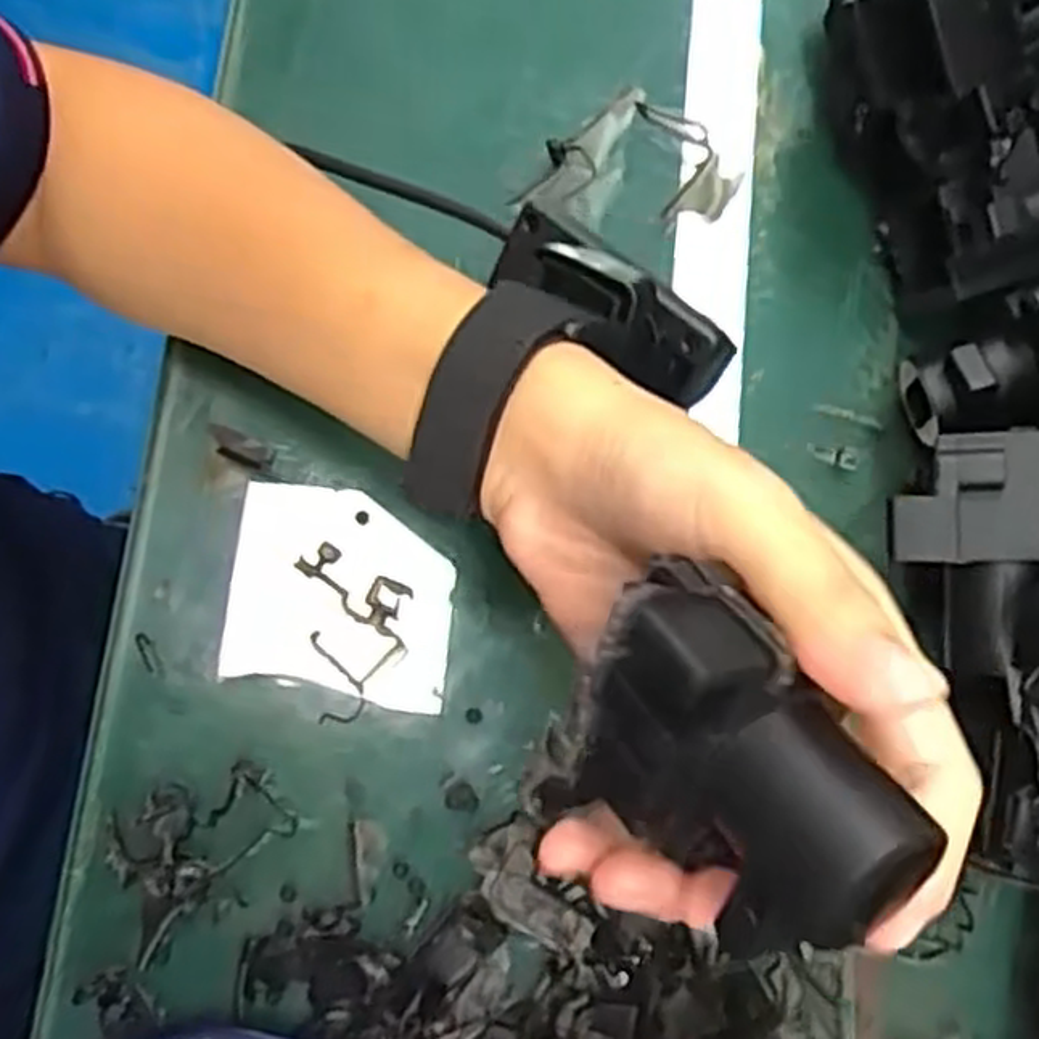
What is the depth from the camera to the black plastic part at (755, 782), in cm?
19.3
